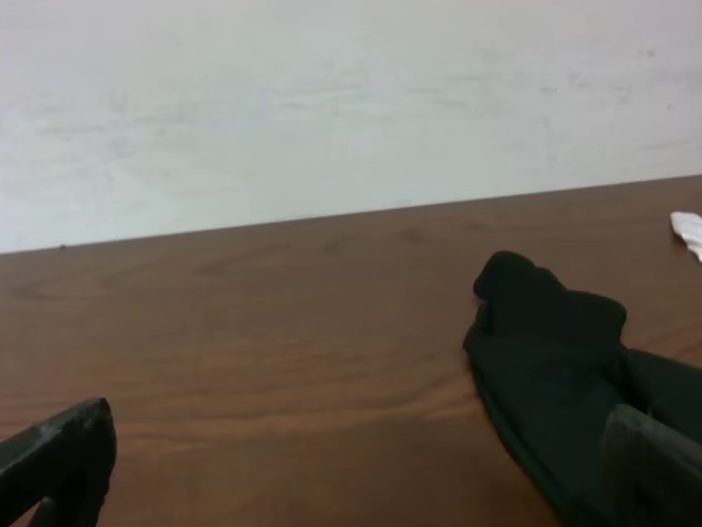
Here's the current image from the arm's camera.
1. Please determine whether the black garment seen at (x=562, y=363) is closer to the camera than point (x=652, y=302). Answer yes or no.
yes
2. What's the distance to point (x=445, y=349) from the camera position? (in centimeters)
Its depth is about 38 centimeters.
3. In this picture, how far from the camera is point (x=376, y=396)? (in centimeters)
Close to 35 centimeters.
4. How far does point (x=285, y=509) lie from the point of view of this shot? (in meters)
It's about 0.28 meters away.
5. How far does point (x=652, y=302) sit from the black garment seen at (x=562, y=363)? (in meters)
Estimated: 0.16 meters.
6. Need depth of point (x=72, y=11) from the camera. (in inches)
Looks like 20 inches.
